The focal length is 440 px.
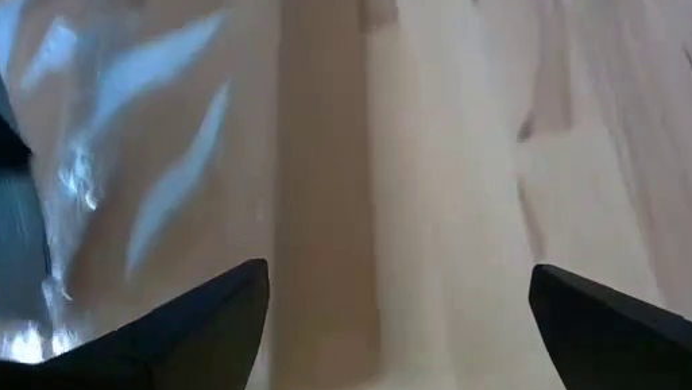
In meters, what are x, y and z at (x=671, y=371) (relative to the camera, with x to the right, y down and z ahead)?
(0.048, 0.026, 0.062)

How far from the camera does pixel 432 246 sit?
8.99 inches

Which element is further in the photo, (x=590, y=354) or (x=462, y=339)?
(x=462, y=339)

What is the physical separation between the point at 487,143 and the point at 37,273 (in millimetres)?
217

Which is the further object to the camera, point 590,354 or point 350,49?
point 350,49

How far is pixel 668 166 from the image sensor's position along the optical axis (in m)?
0.191

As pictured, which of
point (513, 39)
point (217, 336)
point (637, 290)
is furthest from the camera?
point (513, 39)

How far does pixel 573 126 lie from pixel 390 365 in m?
0.151

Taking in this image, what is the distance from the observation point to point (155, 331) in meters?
0.069

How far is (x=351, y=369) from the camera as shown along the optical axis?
0.732 feet

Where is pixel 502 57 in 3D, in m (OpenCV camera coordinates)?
(0.089, -0.078, 0.248)

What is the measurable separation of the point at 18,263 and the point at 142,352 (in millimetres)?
147

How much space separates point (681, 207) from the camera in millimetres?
183

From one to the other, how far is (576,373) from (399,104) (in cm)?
20.6

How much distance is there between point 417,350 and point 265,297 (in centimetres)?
13.1

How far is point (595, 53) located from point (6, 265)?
284mm

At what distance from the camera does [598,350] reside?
7.8 centimetres

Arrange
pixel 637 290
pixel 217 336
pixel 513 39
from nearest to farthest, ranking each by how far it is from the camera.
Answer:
pixel 217 336 < pixel 637 290 < pixel 513 39

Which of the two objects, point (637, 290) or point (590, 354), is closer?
point (590, 354)

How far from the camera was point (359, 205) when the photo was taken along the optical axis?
0.838 ft

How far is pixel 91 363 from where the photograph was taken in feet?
0.191

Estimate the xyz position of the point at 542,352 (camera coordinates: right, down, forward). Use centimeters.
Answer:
(8.7, 7.0, 18.8)

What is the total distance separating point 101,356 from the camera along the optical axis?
6.1 cm
